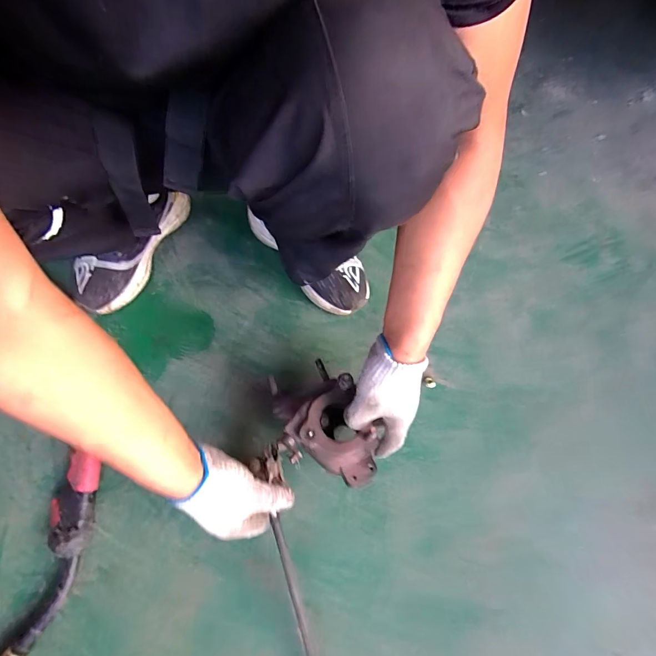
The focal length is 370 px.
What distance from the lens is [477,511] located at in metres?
0.525

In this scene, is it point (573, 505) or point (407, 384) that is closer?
point (407, 384)

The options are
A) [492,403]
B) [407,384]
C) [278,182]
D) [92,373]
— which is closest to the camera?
[278,182]

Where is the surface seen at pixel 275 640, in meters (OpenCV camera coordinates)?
(-0.068, 0.402, 0.476)

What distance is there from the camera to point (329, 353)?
2.013ft

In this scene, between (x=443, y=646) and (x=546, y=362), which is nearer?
(x=443, y=646)

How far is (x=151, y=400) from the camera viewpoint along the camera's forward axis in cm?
36.7

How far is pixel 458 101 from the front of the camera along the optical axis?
21.3 centimetres

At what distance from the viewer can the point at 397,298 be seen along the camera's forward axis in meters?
0.425

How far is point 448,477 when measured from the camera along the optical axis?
21.56 inches

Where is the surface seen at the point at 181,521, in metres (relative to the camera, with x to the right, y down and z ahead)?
(-0.205, 0.271, 0.517)

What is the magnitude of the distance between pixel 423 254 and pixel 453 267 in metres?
0.038

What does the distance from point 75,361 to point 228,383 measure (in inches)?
11.67

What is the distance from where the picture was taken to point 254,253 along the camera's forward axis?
0.674 m

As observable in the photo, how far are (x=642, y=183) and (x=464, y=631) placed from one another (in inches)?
33.92

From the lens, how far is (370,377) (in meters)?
0.432

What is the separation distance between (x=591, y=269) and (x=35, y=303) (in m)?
0.824

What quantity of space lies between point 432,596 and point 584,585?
205 mm

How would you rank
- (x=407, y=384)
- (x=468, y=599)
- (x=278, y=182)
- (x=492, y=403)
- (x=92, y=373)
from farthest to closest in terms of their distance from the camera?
(x=492, y=403) > (x=468, y=599) > (x=407, y=384) > (x=92, y=373) > (x=278, y=182)

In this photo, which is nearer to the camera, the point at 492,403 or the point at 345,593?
the point at 345,593

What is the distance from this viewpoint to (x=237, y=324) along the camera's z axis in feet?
2.059

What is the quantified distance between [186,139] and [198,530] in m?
0.492

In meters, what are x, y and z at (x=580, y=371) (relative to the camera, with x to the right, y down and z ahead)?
(0.417, 0.071, 0.611)
